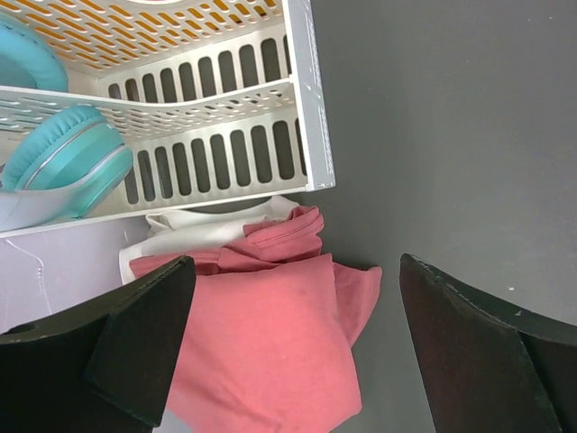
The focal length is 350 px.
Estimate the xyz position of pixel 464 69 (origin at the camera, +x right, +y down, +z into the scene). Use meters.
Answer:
(0.147, -0.127, 0.299)

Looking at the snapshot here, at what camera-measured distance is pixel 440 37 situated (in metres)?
0.301

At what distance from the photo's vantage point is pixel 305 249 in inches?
11.92

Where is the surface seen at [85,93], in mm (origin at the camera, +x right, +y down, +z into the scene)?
(-229, -136, 384)

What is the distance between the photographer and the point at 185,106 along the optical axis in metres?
0.286

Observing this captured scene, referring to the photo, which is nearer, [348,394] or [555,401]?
[555,401]

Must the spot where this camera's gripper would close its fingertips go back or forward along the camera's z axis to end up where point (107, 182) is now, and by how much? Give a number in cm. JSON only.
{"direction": "forward", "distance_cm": 9.4}

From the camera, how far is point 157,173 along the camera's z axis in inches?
15.47

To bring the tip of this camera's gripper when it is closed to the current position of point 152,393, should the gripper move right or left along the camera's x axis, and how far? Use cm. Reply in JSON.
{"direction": "left", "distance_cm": 4.4}

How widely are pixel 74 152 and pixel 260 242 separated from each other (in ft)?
0.504

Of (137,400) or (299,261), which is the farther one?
(299,261)

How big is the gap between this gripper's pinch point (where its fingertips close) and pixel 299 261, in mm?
152

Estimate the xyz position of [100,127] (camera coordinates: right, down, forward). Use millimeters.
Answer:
(-134, -62, 243)

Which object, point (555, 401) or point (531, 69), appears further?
point (531, 69)

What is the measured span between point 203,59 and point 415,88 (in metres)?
0.215

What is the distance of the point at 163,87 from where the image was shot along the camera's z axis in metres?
0.381

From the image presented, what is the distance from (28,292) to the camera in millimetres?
307

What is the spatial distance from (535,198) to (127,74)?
426mm

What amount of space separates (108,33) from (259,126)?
156 millimetres

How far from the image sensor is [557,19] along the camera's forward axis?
10.89 inches

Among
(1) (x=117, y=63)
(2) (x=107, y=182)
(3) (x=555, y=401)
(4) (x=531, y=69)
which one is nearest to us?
(3) (x=555, y=401)

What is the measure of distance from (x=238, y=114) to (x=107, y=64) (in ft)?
0.541

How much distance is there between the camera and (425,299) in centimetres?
11.7

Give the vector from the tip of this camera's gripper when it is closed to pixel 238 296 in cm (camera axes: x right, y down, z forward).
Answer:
(-4.8, 4.9, 15.5)

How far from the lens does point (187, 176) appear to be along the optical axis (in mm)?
385

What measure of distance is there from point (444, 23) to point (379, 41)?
5.5 centimetres

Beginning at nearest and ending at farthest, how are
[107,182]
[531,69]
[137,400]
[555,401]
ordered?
[555,401]
[137,400]
[107,182]
[531,69]
